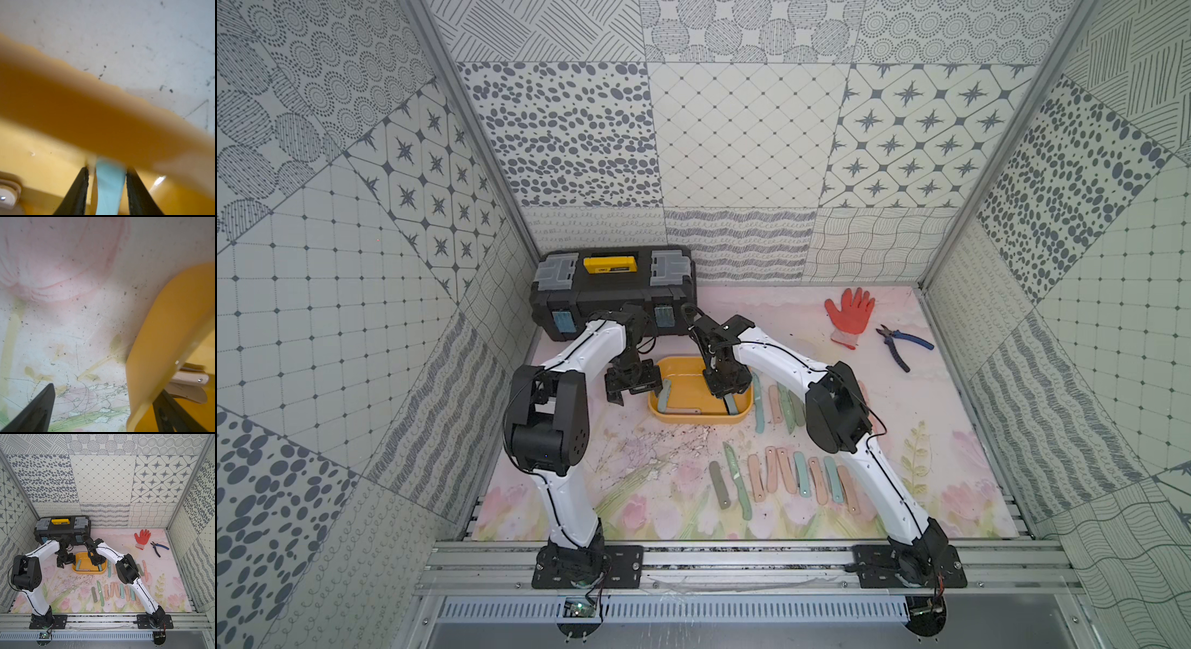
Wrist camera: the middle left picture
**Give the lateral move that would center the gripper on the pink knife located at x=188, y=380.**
right 10.4 centimeters

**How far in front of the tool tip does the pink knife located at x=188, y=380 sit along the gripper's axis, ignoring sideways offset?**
4.0 centimeters

